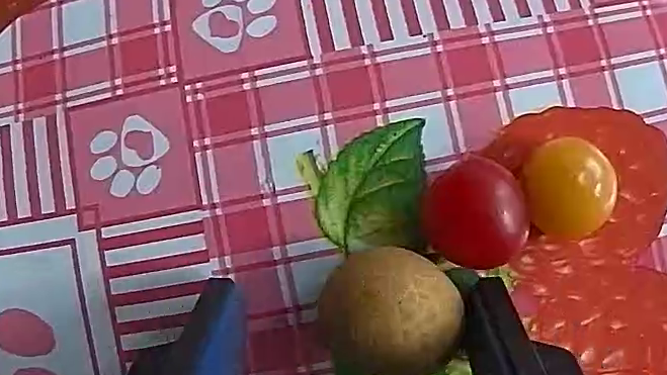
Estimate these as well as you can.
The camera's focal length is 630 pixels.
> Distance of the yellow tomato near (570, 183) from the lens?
11.6 cm
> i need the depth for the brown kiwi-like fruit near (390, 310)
10.7 cm
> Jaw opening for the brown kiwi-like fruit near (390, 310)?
2.7 cm
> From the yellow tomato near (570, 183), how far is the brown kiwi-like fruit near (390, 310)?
4.3 cm
